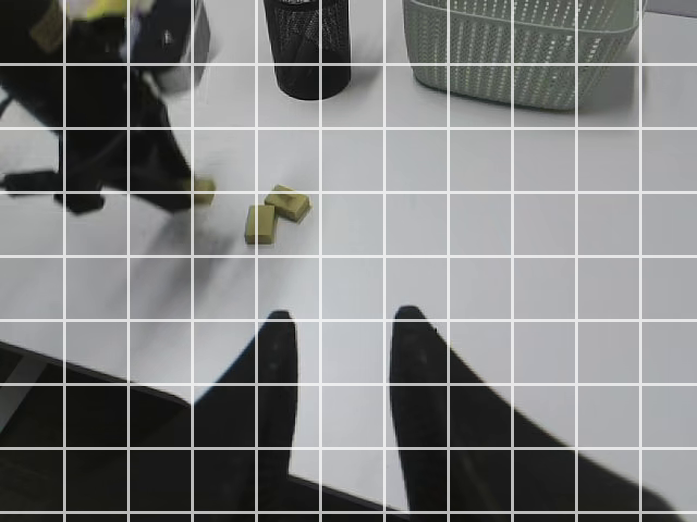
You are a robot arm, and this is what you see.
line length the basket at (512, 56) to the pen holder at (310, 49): 171 mm
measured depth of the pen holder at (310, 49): 470 mm
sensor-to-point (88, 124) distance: 279 mm
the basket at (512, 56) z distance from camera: 439 mm
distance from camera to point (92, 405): 1114 mm
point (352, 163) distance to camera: 449 mm
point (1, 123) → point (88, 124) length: 299 mm
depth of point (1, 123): 504 mm
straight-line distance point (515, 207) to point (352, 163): 137 mm
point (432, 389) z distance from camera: 85 mm
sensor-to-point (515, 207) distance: 412 mm
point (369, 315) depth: 359 mm
